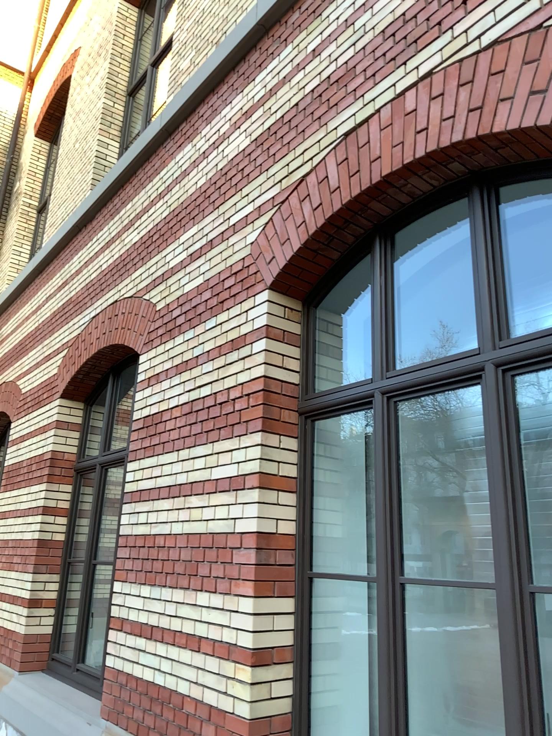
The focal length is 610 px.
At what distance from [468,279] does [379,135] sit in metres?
0.94

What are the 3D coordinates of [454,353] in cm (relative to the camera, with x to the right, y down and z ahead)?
(76, -3, 260)

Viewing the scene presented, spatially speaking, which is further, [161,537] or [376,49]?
[161,537]

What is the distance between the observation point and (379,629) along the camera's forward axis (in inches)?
96.7

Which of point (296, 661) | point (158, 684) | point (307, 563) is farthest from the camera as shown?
point (158, 684)

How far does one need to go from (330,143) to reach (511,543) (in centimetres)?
210

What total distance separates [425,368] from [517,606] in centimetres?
97

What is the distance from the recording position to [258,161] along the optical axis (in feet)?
12.0

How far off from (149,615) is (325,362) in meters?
1.75

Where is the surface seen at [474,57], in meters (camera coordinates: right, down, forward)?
(0.79, -1.21, 2.43)

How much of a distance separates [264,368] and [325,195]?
0.93 metres

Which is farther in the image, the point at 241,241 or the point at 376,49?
the point at 241,241

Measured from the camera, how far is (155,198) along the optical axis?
4988 millimetres

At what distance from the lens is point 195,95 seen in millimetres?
4691

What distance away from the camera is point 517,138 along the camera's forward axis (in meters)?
2.22

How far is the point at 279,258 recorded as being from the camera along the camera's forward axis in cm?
322

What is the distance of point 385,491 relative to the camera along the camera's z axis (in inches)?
103

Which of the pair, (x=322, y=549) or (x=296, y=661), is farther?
(x=322, y=549)

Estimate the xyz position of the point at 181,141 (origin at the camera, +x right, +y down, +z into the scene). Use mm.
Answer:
(-737, -1724, 4789)

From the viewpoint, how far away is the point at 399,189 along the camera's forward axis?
9.15ft

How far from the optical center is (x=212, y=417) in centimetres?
345

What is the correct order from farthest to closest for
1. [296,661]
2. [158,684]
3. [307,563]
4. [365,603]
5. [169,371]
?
[169,371], [158,684], [307,563], [296,661], [365,603]

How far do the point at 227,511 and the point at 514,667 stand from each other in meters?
1.53
